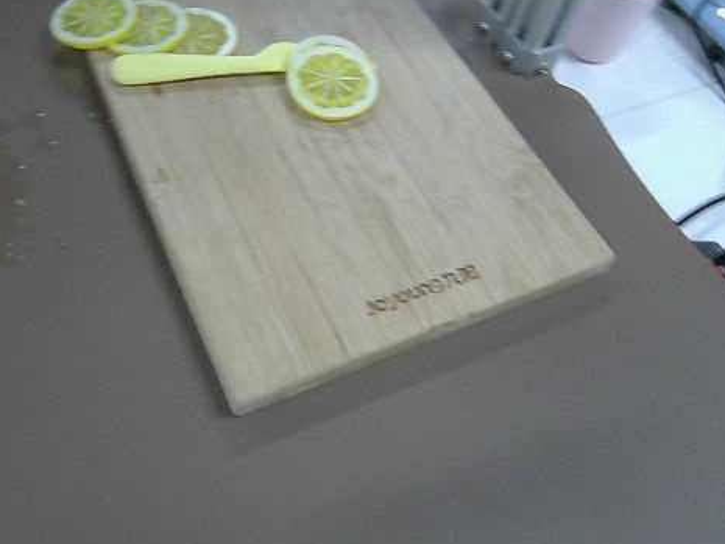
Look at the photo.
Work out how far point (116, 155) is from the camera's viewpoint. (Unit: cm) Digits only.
44.9

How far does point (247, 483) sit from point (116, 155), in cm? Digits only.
22.7

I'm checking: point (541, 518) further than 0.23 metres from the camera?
Yes.

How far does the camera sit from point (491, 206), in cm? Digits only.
44.6

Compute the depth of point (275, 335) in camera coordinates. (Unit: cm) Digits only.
37.7

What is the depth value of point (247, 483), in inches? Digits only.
13.8

